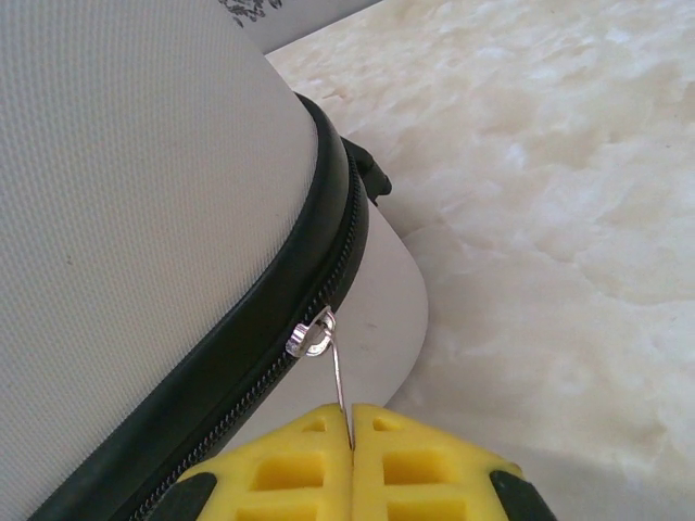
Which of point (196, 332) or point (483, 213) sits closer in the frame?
point (196, 332)

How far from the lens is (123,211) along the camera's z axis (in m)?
0.077

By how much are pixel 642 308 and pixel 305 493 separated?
5.95 inches

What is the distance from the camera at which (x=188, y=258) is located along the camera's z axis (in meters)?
0.086

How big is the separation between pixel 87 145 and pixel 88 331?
34 mm

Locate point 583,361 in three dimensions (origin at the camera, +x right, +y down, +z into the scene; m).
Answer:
(0.088, 0.036, 0.159)

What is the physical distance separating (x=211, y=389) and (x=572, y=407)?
13.0 cm

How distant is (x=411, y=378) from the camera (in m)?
0.195

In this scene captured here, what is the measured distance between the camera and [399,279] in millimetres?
150

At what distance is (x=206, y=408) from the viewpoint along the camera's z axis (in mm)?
90

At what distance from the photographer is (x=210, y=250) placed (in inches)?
3.48

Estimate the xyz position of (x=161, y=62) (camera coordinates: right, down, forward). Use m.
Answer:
(-0.033, -0.036, 0.075)

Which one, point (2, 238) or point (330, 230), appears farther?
point (330, 230)

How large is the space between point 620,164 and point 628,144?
11mm

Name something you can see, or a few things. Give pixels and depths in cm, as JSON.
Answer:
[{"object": "slider", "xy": [313, 335], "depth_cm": 9.8}]

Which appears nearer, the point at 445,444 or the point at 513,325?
the point at 445,444

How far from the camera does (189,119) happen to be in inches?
3.18

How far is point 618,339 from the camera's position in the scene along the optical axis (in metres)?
0.156
